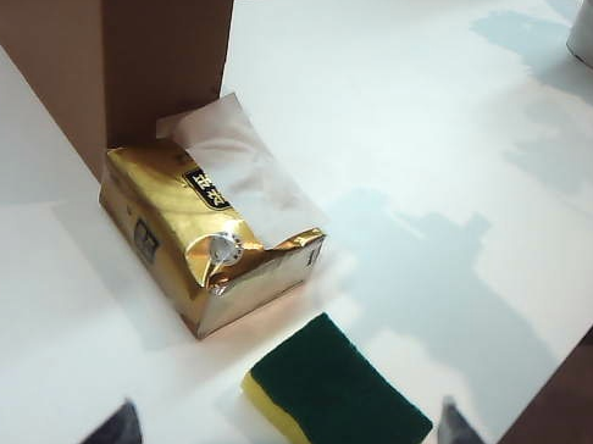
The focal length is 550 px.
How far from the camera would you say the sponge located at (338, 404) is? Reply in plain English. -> 34.3 centimeters or so.
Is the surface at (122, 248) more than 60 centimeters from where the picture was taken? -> nope
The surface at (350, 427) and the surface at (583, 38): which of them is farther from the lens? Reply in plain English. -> That would be the surface at (583, 38).
